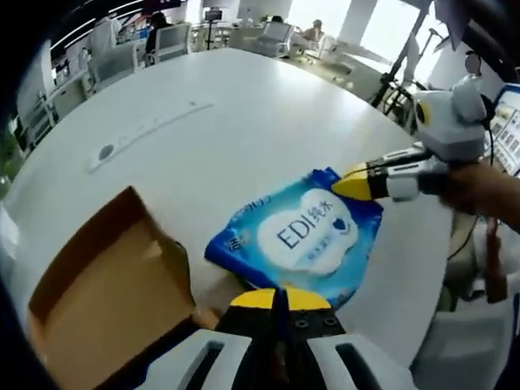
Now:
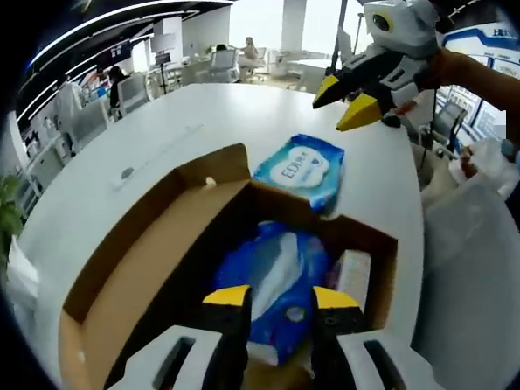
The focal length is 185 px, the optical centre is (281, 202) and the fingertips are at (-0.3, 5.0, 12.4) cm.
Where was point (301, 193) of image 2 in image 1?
[298, 286]
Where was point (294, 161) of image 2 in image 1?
[305, 214]
